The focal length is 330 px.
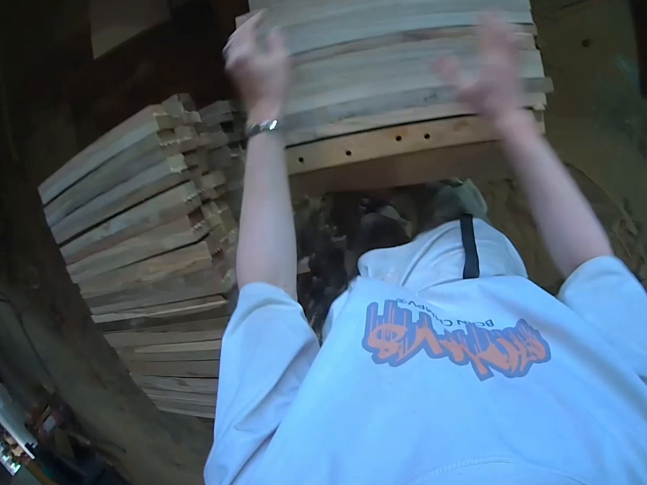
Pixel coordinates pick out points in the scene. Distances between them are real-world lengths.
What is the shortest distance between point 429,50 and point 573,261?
1.173ft

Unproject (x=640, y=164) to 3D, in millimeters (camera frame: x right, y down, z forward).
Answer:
(1516, -353, 1007)

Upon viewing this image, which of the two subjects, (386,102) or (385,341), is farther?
(386,102)

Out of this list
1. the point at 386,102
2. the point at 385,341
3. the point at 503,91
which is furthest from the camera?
the point at 386,102

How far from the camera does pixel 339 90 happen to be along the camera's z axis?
1.483 ft

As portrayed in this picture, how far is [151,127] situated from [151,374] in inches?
23.32

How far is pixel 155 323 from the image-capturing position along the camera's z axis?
0.62 m

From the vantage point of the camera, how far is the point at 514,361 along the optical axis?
23.9cm

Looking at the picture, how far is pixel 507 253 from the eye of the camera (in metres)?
0.47

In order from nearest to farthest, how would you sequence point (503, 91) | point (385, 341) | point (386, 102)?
point (385, 341) → point (503, 91) → point (386, 102)

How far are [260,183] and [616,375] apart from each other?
0.41 m

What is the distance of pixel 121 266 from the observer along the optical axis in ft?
1.90

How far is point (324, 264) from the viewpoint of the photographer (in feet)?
3.22

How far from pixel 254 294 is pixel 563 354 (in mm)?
325

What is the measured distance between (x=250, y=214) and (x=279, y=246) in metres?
0.05

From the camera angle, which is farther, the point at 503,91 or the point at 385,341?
the point at 503,91

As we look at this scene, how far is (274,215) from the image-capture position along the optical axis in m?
0.39

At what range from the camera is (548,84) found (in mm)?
384

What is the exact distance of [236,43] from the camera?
1.174 feet

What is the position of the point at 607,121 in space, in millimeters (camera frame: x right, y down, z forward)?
(1222, -515, 967)

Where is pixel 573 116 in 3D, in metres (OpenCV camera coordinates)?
(1.002, -0.506, 0.986)

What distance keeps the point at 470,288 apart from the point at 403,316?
0.385 feet
